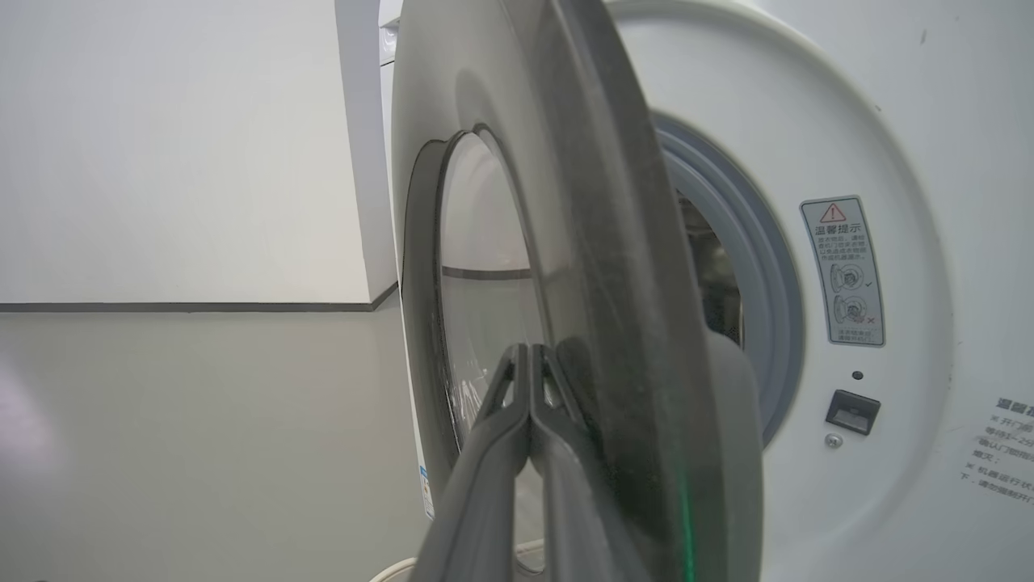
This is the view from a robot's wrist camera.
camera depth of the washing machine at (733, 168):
0.213m
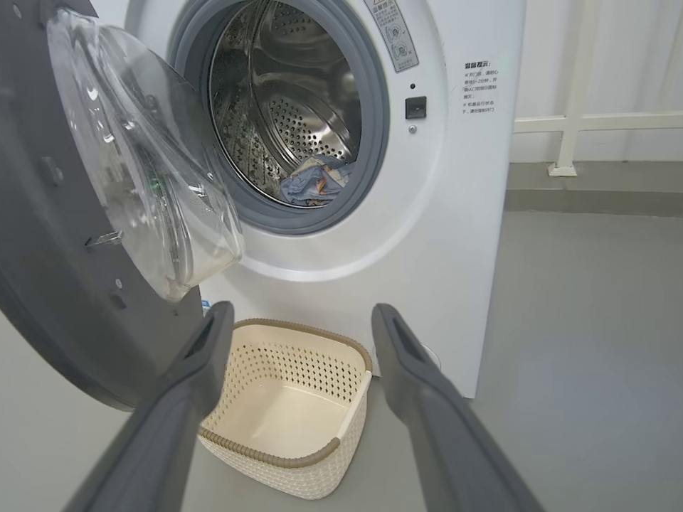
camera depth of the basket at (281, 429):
0.568m
